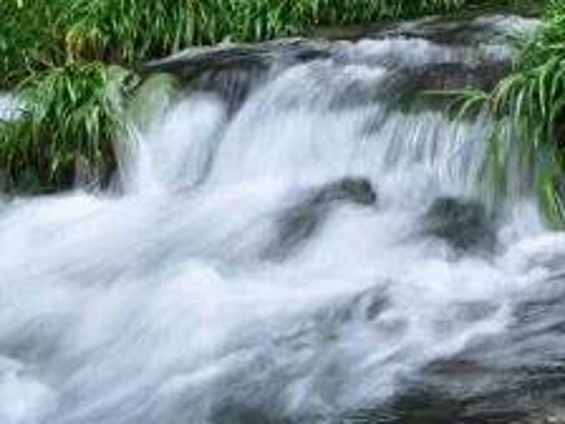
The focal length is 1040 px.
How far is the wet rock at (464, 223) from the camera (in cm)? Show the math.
Opposite edges: (423, 223), (494, 223)
True size ≈ 35.9 cm
Size in pixels = 494 − 423 = 71 px
Depth = focal length × true size / size in pixels = 1040 × 35.9 / 71 = 525.9 cm
